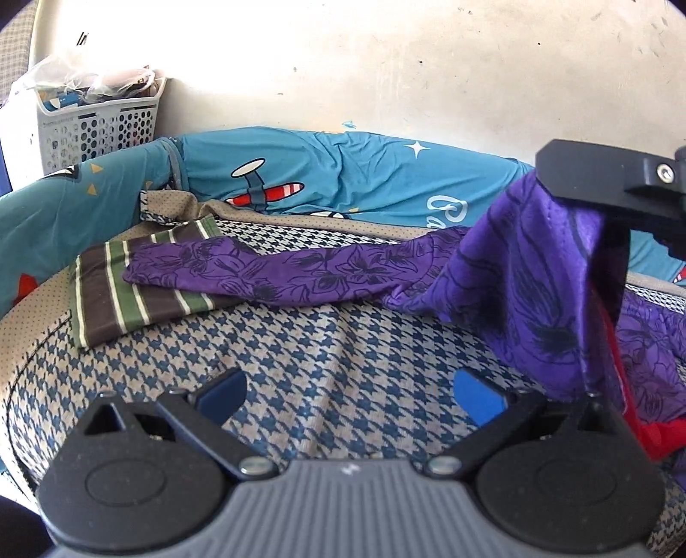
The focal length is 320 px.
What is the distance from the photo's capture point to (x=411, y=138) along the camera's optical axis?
0.60m

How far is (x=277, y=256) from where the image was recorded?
1.463ft

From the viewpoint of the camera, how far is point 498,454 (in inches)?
2.37

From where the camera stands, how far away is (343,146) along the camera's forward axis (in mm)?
555

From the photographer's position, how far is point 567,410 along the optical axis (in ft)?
0.25

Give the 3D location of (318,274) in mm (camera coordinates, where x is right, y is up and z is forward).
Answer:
(-42, 27, 415)

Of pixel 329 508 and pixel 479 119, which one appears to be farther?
pixel 479 119

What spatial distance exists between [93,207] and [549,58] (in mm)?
927

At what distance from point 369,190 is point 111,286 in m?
0.46

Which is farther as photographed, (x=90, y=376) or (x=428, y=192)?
(x=428, y=192)

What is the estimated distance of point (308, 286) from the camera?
0.37 m

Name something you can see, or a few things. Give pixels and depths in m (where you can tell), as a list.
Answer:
- white laundry basket (99, 125)
- folded striped garment (129, 292): 0.315 m
- houndstooth bed cover (300, 369): 0.292 m
- red garment (643, 429)

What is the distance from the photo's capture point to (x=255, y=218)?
0.57 metres

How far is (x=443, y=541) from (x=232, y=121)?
78.6cm

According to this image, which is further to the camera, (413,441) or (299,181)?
(299,181)

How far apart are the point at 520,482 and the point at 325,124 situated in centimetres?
69.6

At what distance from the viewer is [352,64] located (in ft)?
1.77

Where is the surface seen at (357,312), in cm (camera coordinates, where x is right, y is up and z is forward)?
(0.9, -2.0, 37.7)
